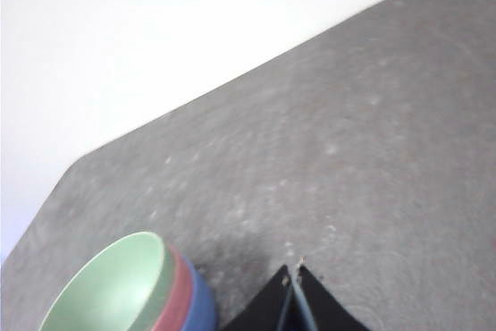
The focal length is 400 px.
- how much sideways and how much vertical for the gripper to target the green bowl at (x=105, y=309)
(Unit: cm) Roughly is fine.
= 20 left / 19 down
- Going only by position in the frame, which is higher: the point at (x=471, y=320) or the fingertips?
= the fingertips
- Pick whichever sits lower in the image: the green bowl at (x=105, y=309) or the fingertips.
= the green bowl at (x=105, y=309)
